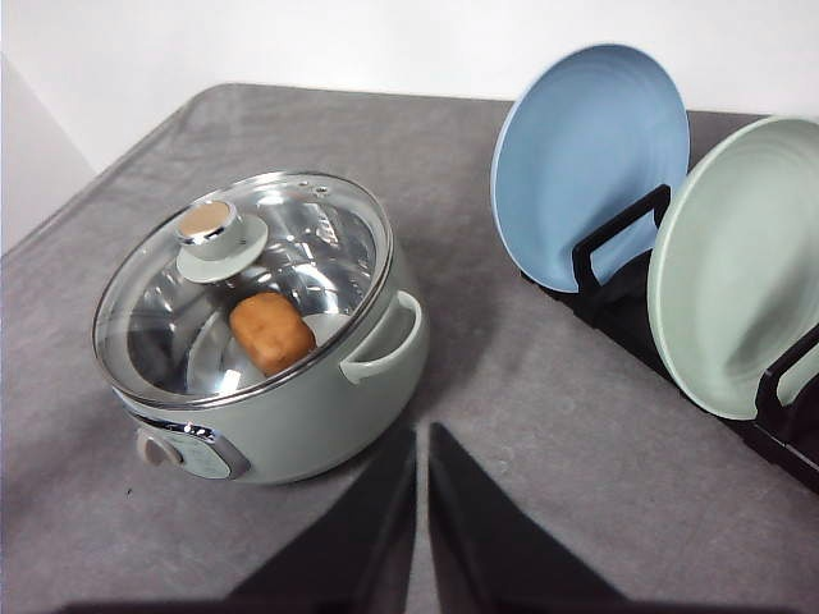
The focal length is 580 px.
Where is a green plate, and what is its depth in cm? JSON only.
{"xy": [735, 259], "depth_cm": 40.0}
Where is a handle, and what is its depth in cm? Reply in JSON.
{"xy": [353, 370], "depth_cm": 38.6}
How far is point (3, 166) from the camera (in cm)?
132.3
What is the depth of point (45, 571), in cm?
47.4
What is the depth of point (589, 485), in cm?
41.8
